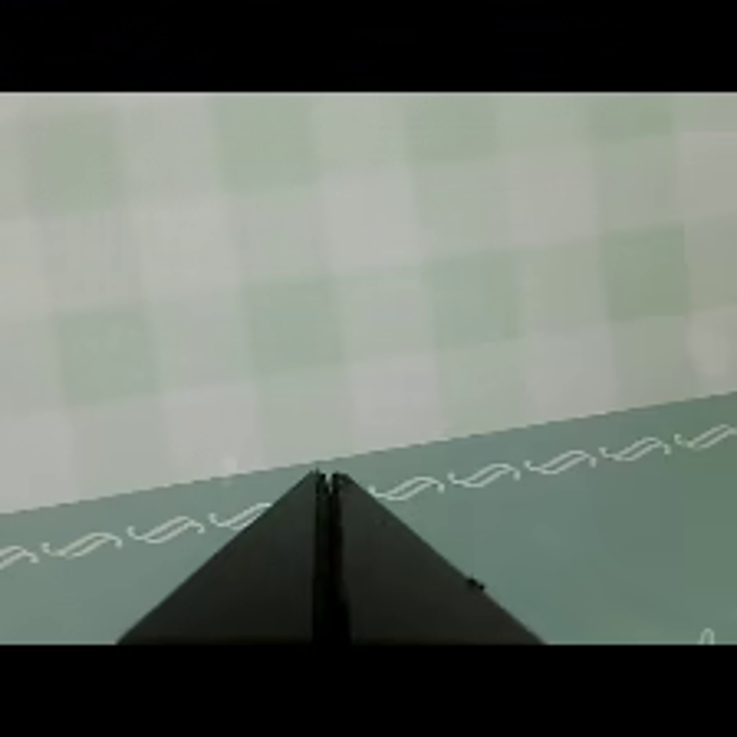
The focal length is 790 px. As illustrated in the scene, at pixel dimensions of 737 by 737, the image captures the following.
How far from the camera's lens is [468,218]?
13.00 inches

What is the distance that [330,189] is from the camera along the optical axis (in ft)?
1.061

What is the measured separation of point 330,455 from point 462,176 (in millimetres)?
129

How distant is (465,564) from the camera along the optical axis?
345mm

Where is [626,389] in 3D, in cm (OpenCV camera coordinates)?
(12.4, 0.4, 34.5)

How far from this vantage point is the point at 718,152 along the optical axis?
338mm

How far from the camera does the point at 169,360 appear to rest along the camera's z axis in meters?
0.324

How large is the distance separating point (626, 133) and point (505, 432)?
136mm

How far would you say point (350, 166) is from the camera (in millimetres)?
323

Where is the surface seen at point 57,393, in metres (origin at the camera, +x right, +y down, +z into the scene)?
(-0.116, 0.005, 0.321)

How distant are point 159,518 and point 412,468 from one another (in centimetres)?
10.9

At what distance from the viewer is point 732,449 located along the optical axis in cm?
35.2

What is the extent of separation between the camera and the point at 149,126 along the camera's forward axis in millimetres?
314

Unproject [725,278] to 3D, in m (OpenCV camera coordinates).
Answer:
(0.166, -0.045, 0.344)

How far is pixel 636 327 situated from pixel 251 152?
180mm

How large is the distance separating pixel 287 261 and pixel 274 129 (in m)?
0.053

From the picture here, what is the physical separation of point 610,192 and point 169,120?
0.185m

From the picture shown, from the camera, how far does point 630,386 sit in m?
0.345
